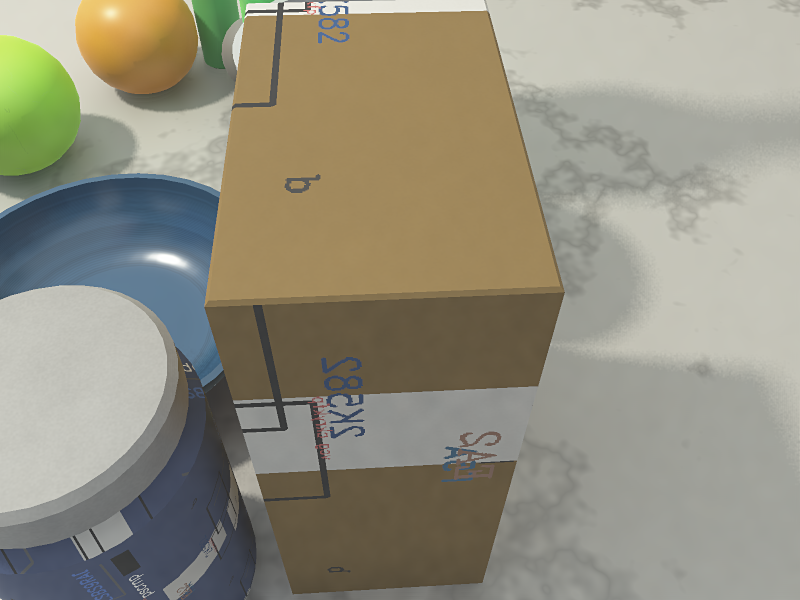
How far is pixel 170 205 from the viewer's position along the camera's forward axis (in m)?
0.332

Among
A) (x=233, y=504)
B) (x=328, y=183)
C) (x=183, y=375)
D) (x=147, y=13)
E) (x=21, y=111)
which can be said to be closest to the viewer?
(x=328, y=183)

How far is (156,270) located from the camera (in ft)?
1.084

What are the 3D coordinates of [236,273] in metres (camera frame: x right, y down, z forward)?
(-0.029, -0.005, 0.131)

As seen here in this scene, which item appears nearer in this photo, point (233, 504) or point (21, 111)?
point (233, 504)

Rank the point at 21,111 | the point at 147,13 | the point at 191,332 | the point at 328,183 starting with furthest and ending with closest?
1. the point at 147,13
2. the point at 21,111
3. the point at 191,332
4. the point at 328,183

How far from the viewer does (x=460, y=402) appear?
0.514ft

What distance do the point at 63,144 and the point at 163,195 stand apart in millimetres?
73

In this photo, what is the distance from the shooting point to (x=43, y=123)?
34.5cm

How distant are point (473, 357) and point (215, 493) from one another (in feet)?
0.283

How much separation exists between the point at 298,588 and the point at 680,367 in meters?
0.176

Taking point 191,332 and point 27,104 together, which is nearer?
point 191,332

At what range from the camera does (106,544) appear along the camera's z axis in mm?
158

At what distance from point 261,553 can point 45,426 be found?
11.9cm

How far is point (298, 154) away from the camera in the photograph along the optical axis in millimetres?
153

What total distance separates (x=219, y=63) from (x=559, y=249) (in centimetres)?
23.5

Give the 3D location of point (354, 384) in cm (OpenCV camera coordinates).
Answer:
(-0.9, 1.7, 14.9)

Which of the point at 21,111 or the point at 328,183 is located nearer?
the point at 328,183

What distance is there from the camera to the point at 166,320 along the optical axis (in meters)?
0.312

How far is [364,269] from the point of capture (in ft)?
0.434

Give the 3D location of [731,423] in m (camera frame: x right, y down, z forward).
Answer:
(0.130, 0.048, 0.288)

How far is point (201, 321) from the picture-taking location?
31.2 cm

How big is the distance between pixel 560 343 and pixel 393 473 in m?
0.151
